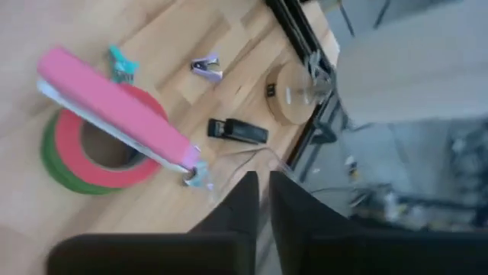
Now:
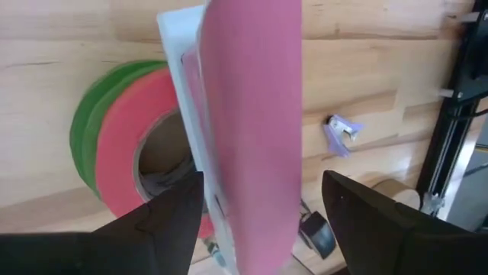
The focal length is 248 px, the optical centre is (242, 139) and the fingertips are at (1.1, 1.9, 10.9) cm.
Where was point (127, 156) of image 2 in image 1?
[83, 155]
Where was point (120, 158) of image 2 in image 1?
[79, 158]
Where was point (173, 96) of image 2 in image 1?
[77, 116]
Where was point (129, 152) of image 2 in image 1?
[81, 152]
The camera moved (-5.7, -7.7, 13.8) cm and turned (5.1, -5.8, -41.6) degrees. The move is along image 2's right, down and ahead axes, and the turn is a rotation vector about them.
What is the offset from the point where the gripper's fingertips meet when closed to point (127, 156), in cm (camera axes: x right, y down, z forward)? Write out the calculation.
In image 1: (83, 155)
Lens distortion: small
Without the rotation = (83, 155) rotated by (-5.1, 5.8, 41.6) degrees = (136, 79)
Parallax in y = 79 - 156 = -77 px
Pixels from centre = 79 - 139 = -60 px
Depth = (focal length * move down - pixels from centre * move ahead) / parallax = (248 * (-7.7) - (-60) * 13.8) / (-77) = (-1909.6 - (-828)) / (-77) = -1081.6 / (-77) = 14.0 cm
Right of the camera = (x - centre x) * depth / focal length = (127 - 242) * 14.0 / 248 = -6.5 cm
Down from the camera = (y - centre y) * depth / focal length = (156 - 139) * 14.0 / 248 = 1.0 cm
Offset = (right, down, depth) - fingertips = (-6.5, 1.0, 14.0) - (1.1, 1.9, 10.9) = (-7.6, -0.9, 3.1) cm
If I closed now, would that point be between the fingertips? no
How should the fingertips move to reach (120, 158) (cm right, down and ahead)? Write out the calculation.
In image 1: (79, 158)
Lens distortion: small
Without the rotation = (79, 158) rotated by (-5.1, 5.8, 41.6) degrees = (131, 79)
Parallax in y = 79 - 158 = -79 px
Pixels from centre = 79 - 139 = -60 px
Depth = (focal length * move down - pixels from centre * move ahead) / parallax = (248 * (-7.7) - (-60) * 13.8) / (-79) = (-1909.6 - (-828)) / (-79) = -1081.6 / (-79) = 13.7 cm
Right of the camera = (x - centre x) * depth / focal length = (120 - 242) * 13.7 / 248 = -6.7 cm
Down from the camera = (y - centre y) * depth / focal length = (158 - 139) * 13.7 / 248 = 1.0 cm
Offset = (right, down, depth) - fingertips = (-6.7, 1.0, 13.7) - (1.1, 1.9, 10.9) = (-7.8, -0.9, 2.8) cm
If I closed now, would that point be between the fingertips? no
